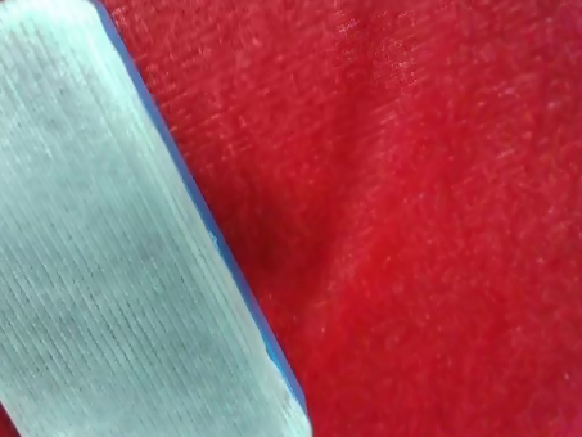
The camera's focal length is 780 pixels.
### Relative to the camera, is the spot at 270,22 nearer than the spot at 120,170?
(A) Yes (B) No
B

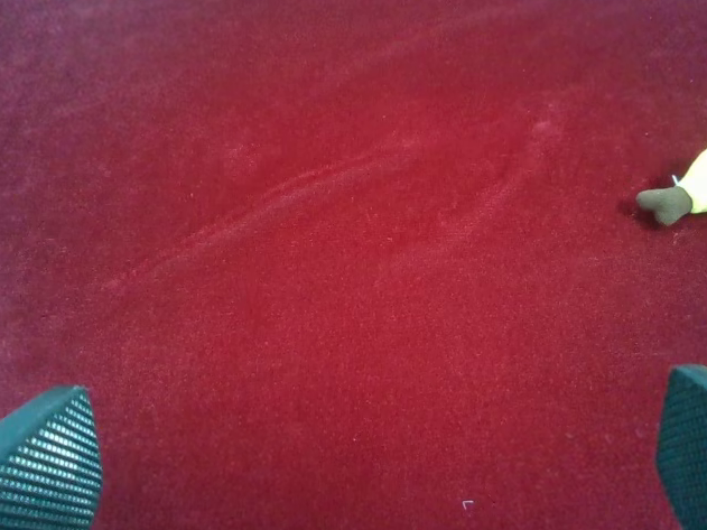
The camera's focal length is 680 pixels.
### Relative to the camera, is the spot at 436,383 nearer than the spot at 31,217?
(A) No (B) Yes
B

